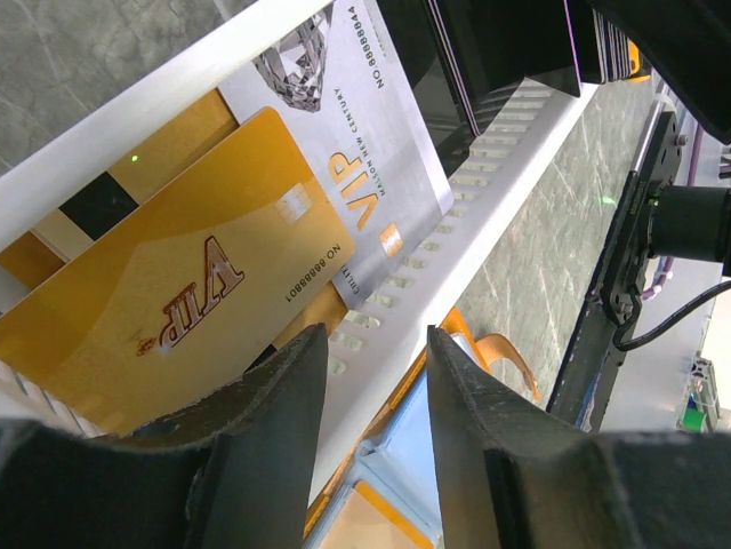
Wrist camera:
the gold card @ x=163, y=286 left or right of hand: left
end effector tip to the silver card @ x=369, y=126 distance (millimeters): 66
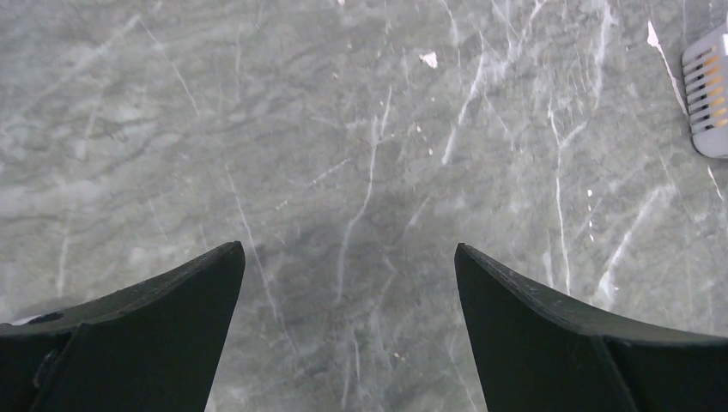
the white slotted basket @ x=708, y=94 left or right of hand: right
